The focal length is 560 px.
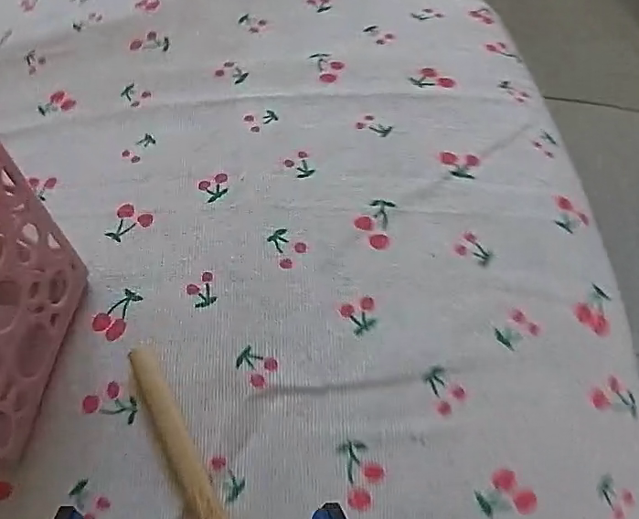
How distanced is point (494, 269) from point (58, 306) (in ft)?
0.464

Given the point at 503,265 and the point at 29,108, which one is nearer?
the point at 503,265

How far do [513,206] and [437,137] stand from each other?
3.9 centimetres

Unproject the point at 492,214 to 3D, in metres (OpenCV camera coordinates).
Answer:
(0.061, -0.018, 0.194)

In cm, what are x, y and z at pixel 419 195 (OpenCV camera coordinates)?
(3.5, -2.3, 19.7)

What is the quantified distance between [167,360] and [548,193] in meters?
0.149

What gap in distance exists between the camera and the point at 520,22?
0.672m

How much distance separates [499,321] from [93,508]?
0.454ft

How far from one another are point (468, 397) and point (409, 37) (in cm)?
16.5

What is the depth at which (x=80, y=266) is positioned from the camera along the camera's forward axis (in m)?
0.176

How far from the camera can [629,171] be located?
0.547 meters

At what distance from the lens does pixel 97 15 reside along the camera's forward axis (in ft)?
0.837

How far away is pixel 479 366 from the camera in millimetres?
166

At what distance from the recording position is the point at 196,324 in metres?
0.174

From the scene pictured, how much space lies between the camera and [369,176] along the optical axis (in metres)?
0.202

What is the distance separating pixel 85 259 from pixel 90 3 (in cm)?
16.2

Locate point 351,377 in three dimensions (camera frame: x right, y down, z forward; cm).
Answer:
(1.0, 3.4, 16.5)

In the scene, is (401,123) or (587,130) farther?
(587,130)

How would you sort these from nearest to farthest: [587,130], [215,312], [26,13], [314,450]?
[314,450] → [215,312] → [26,13] → [587,130]

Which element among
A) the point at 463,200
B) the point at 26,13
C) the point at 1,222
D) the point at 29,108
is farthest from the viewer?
the point at 26,13

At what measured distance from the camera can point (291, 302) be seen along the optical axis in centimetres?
17.7

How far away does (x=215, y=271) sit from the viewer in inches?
7.23
